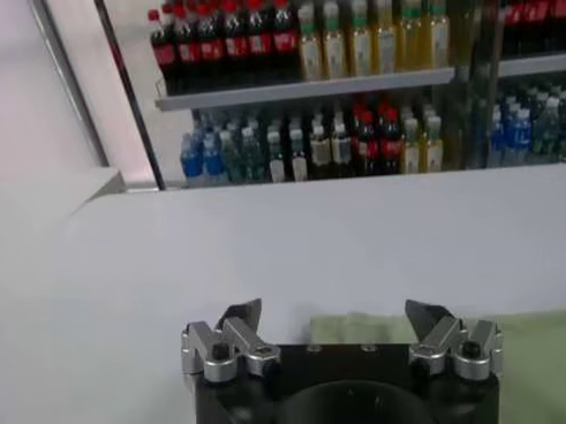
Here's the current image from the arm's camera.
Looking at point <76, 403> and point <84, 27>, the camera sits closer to point <76, 403>.
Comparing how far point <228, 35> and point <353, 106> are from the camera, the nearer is point <228, 35>.
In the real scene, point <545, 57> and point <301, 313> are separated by 1142 mm, point to point.
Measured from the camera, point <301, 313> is 243 mm away.
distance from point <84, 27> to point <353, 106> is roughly 1365 mm
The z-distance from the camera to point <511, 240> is 271 mm.
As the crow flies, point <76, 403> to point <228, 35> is 1070 mm.
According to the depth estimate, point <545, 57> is 992 mm from the camera.
